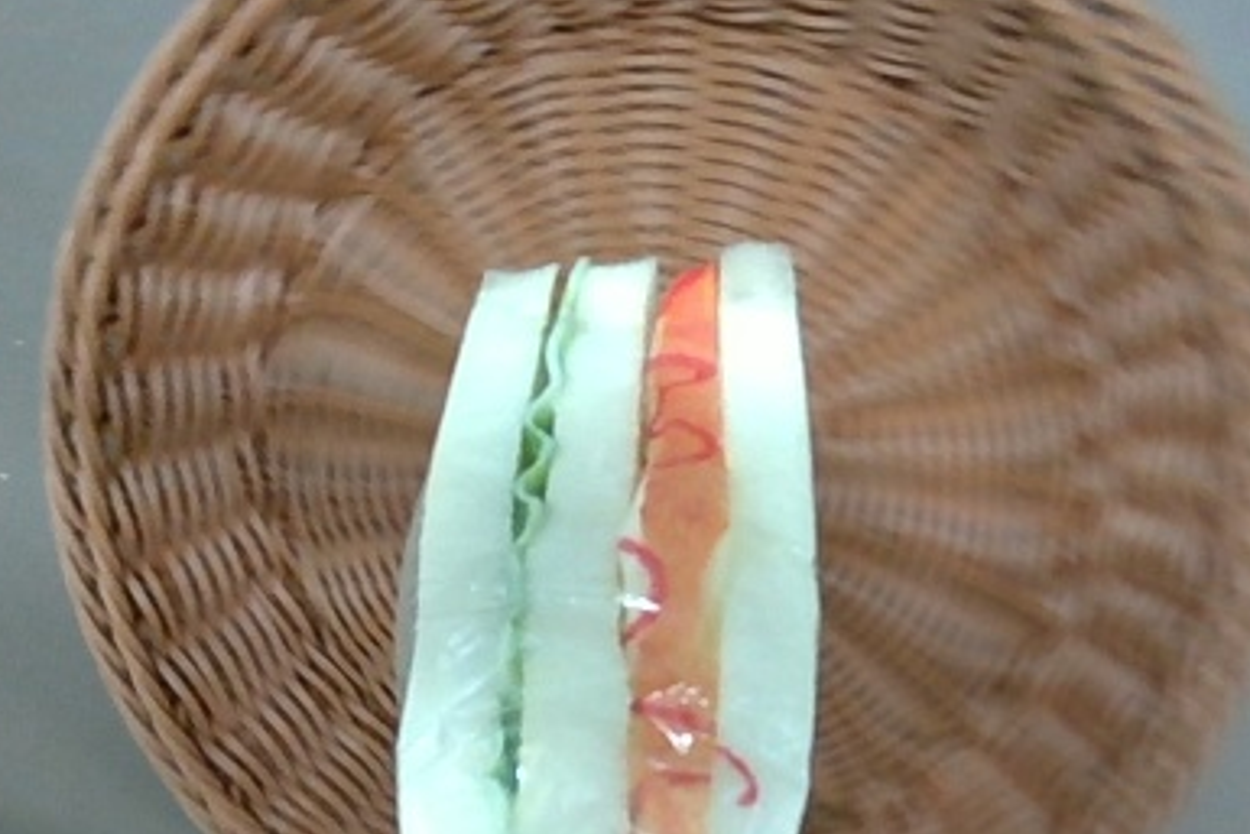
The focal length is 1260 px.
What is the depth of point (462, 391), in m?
0.17
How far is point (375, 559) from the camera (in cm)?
34.7
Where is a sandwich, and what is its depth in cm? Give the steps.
Location: (605, 744)
Opposite edges: (398, 792), (804, 809)
Apparent size = √((804 - 398)² + (809 - 792)²) = 406 px
Physical size ≈ 4.5 cm
Depth = focal length · physical size / apparent size = 1260 · 4.5 / 406 = 14.0 cm
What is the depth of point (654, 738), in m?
0.14
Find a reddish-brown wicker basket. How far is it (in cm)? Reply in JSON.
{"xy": [1004, 452], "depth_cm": 32.7}
